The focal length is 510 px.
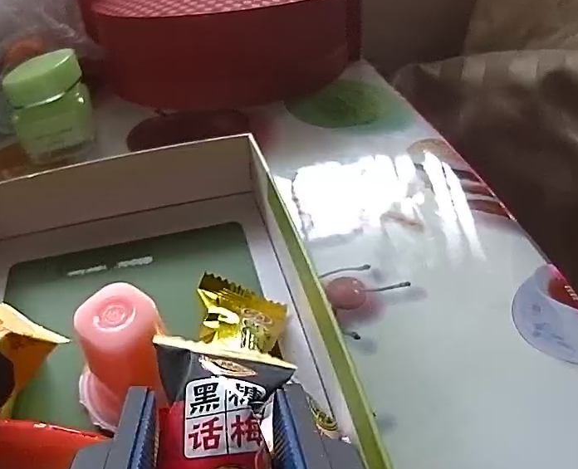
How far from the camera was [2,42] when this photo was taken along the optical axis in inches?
13.24

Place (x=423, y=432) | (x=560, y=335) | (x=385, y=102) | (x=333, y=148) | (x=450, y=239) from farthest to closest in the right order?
1. (x=385, y=102)
2. (x=333, y=148)
3. (x=450, y=239)
4. (x=560, y=335)
5. (x=423, y=432)

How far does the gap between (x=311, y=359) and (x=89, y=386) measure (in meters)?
0.082

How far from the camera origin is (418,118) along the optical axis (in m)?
0.342

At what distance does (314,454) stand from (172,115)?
0.307m

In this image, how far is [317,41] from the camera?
1.184 feet

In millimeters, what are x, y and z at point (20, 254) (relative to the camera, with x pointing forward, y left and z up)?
(236, 137, -9)

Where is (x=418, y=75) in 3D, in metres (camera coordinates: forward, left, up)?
(0.589, -0.162, 0.192)

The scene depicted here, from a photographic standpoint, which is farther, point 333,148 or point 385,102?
point 385,102

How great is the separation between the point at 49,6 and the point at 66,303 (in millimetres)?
259

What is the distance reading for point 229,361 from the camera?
11.9 cm

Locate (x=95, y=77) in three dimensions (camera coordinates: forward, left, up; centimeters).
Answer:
(38.5, 15.5, 13.2)

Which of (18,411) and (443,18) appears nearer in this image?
(18,411)

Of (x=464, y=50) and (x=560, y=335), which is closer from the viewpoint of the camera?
(x=560, y=335)

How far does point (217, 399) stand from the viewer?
110 millimetres

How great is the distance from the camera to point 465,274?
0.222m

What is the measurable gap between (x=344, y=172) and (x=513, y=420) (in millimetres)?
168

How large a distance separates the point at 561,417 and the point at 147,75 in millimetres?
330

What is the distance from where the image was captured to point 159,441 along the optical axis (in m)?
0.106

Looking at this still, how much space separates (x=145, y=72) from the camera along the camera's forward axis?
1.137 feet

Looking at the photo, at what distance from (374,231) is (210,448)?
164mm

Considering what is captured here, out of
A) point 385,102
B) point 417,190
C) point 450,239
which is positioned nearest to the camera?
point 450,239

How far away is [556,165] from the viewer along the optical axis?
475 millimetres
